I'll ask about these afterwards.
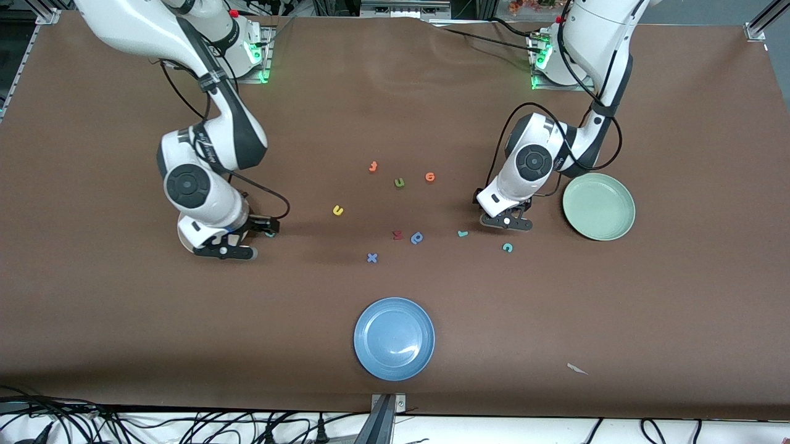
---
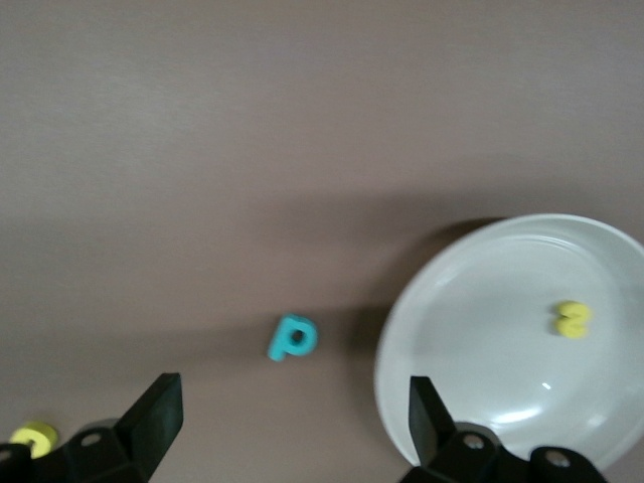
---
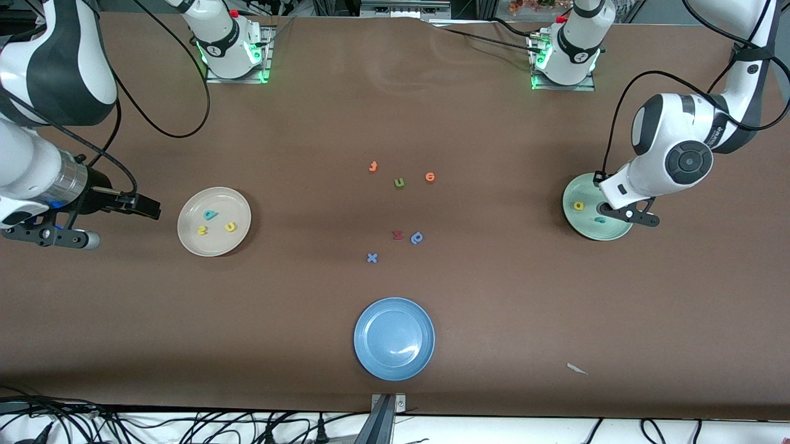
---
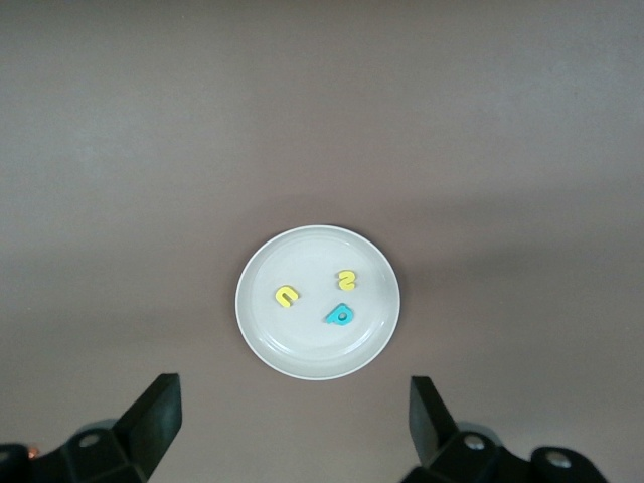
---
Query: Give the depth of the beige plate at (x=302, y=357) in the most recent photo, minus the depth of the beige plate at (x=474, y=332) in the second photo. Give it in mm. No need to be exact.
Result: 241 mm.
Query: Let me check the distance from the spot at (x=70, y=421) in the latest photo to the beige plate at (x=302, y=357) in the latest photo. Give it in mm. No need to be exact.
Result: Approx. 328 mm.
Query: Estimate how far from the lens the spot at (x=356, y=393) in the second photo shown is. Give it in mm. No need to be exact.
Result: Approx. 269 mm.
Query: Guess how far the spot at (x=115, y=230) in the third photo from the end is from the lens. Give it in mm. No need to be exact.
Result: Approx. 236 mm.
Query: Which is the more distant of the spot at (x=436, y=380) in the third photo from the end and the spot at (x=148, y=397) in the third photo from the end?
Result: The spot at (x=436, y=380) in the third photo from the end.
